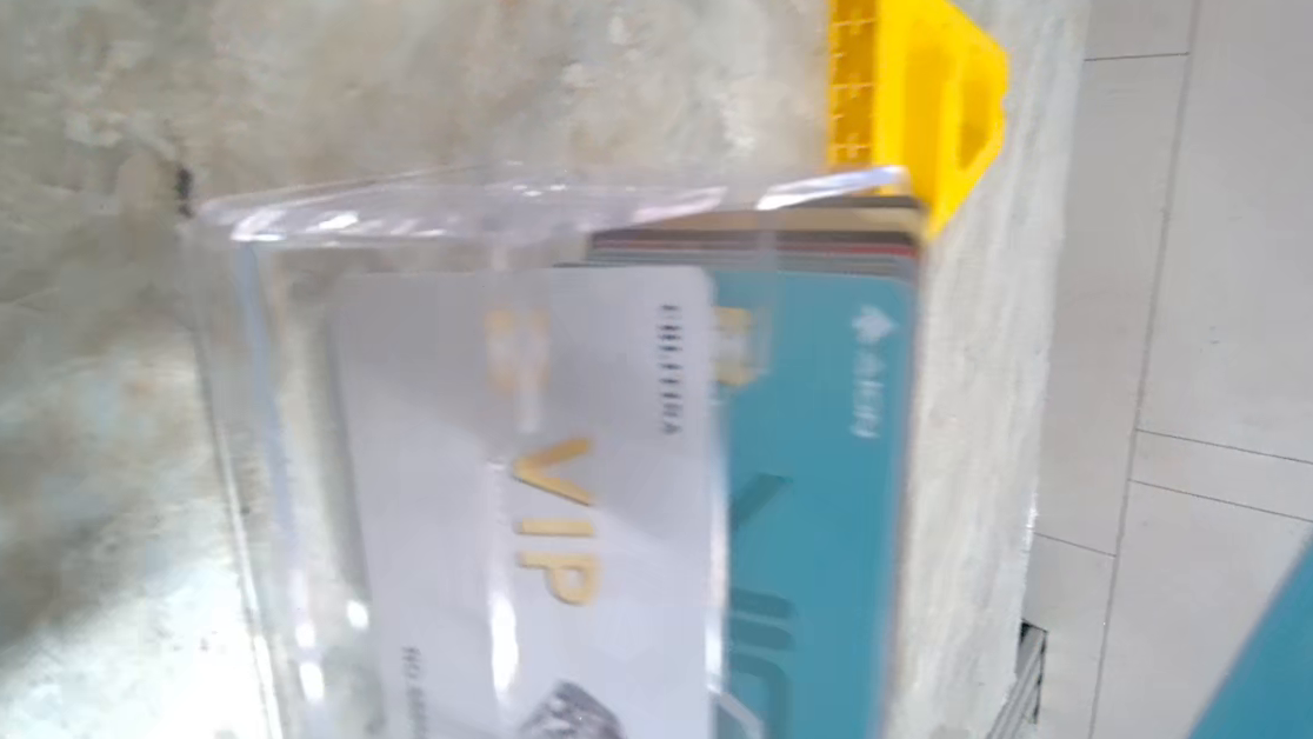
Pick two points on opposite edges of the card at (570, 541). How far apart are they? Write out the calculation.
Real size ~ 5.7 cm
Edges: (363, 548), (718, 537)
Size in the image = sqrt((718 - 363)**2 + (548 - 537)**2) = 355 px
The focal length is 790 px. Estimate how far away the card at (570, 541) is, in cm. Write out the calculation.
Distance = focal length * real size / size in the image = 790 * 5.7 / 355 = 12.7 cm
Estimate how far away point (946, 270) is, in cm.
34.3
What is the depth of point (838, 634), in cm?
12.6
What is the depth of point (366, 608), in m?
0.132
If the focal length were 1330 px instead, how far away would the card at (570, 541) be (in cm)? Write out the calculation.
Distance = focal length * real size / size in the image = 1330 * 5.7 / 355 = 21.4 cm
